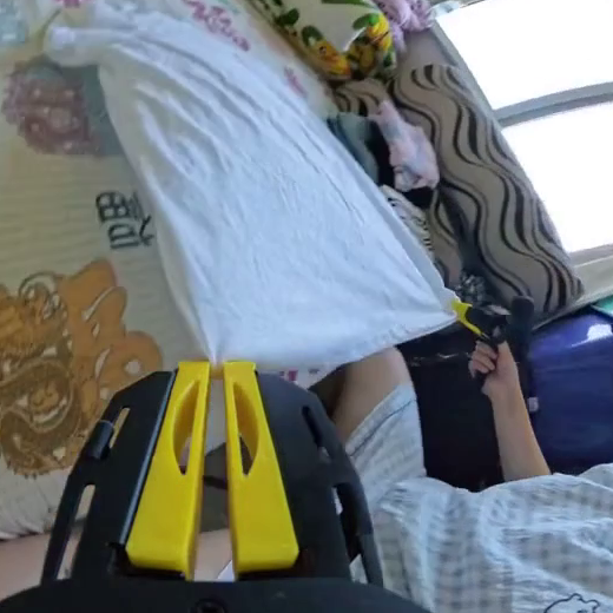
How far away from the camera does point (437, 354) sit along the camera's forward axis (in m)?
1.08

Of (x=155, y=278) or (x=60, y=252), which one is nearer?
(x=60, y=252)

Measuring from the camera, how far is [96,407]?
0.26 meters

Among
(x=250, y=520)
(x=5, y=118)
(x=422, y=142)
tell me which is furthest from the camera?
(x=422, y=142)

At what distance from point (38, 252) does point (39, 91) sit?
23.2 cm

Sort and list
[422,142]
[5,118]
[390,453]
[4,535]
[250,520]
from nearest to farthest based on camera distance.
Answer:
[250,520] → [4,535] → [5,118] → [390,453] → [422,142]

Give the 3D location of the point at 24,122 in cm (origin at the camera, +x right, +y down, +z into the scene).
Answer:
(-29.9, -23.0, 25.4)

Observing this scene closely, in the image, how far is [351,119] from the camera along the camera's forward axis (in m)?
1.07

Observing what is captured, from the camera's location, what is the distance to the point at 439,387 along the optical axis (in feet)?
3.31

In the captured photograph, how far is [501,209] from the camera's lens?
1191 mm

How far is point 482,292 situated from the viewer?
1273 millimetres

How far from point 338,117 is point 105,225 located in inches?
40.19

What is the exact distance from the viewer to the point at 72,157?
0.30 metres

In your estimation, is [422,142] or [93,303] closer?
[93,303]

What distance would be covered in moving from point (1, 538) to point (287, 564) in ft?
1.01

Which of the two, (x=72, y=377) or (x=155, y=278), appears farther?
(x=155, y=278)

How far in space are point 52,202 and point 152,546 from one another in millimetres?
361

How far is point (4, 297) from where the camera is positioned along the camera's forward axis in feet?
0.69

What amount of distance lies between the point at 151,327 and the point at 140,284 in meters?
0.05

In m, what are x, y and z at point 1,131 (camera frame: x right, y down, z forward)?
(-0.309, -0.212, 0.231)

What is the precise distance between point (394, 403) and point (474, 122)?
1214mm

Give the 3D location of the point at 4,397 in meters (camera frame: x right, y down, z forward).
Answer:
(-0.249, 0.070, 0.189)

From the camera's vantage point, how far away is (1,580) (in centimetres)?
12.7
